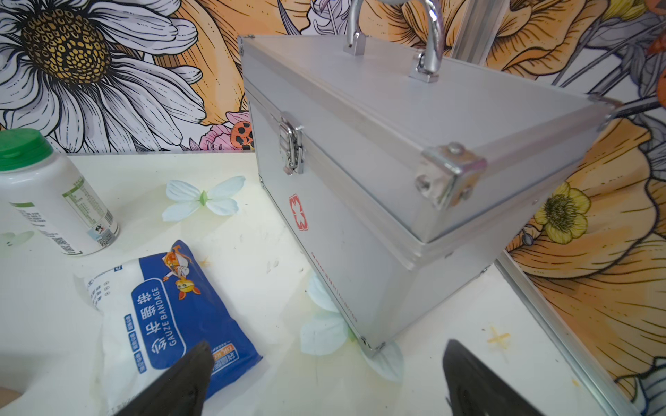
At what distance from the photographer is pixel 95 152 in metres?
0.407

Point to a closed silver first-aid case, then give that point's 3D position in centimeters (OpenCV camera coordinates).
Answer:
(378,162), at (2.3, -2.3, 10.5)

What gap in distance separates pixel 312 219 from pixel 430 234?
0.114 metres

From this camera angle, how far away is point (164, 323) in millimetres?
164

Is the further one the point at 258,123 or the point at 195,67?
the point at 195,67

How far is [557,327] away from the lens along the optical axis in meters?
0.216

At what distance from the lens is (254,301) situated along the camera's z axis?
0.698 feet

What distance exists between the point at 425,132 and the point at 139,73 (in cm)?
43.9

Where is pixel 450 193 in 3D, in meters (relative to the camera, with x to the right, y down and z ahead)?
(0.044, -0.008, 0.083)

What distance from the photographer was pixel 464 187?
0.086m

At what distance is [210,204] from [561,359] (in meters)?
0.385

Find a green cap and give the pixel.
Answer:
(24,150)

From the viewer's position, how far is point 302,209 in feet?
0.692

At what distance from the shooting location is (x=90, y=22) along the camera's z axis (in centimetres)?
30.3

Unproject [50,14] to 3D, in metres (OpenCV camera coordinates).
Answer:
(-0.349, -0.240, 0.294)

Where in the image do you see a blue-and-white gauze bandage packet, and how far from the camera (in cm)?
(170, 310), 17.1 cm

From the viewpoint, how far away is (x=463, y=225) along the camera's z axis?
0.109m

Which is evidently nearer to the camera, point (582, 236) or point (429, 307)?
point (429, 307)

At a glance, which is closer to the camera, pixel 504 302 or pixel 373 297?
pixel 373 297

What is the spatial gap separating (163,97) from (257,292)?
346mm
